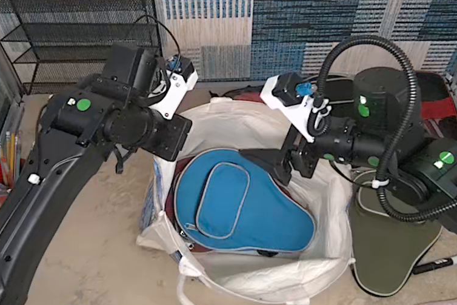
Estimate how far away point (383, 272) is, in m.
0.885
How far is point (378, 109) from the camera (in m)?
0.508
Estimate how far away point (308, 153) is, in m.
0.597
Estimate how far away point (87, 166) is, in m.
0.483
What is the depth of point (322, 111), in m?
0.558
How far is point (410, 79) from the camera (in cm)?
46.7
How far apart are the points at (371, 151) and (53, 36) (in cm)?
86.5
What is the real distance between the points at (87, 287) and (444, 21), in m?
1.023
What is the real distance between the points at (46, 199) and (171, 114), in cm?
24.2
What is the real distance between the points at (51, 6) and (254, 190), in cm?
64.4
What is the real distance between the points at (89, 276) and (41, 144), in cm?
51.0
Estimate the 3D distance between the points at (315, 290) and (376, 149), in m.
0.251
